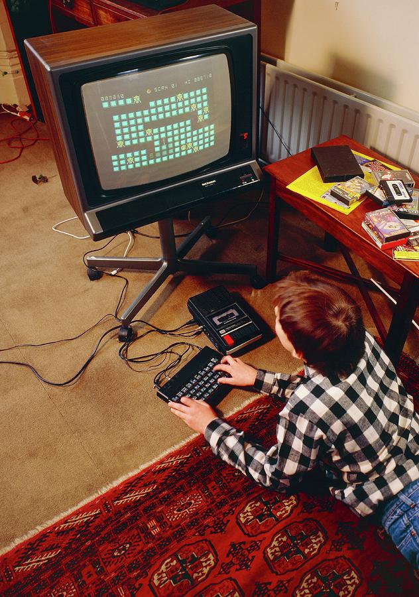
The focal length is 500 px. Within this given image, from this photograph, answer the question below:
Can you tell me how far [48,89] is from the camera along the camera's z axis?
1366 millimetres

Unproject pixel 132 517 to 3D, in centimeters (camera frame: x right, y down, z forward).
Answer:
(-22, 62, 142)

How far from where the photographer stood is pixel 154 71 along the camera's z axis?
4.68ft

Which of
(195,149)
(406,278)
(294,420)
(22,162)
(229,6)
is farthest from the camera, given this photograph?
(22,162)

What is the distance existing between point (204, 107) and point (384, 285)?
983 mm

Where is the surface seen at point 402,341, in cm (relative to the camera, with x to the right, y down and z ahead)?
(60, 14, 158)

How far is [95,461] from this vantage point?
5.09ft

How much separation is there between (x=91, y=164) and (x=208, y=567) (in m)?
1.17

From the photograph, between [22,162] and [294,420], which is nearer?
[294,420]

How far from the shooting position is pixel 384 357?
4.20 ft

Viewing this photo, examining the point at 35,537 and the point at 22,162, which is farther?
the point at 22,162

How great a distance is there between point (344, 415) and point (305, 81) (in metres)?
1.53

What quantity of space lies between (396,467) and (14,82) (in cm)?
315

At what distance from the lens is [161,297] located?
2049 millimetres

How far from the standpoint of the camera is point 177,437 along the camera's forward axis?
1595 millimetres

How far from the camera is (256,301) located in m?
2.02

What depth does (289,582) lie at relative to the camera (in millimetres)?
1284

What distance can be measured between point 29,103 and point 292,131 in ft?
6.22

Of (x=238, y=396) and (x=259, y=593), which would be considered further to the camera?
(x=238, y=396)

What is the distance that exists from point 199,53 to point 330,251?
1076mm

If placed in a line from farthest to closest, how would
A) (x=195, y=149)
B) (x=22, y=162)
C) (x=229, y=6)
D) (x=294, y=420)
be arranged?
(x=22, y=162), (x=229, y=6), (x=195, y=149), (x=294, y=420)

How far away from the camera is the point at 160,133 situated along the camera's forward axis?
60.9 inches

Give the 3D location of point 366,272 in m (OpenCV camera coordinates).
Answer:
(0.66, -0.11, 2.11)
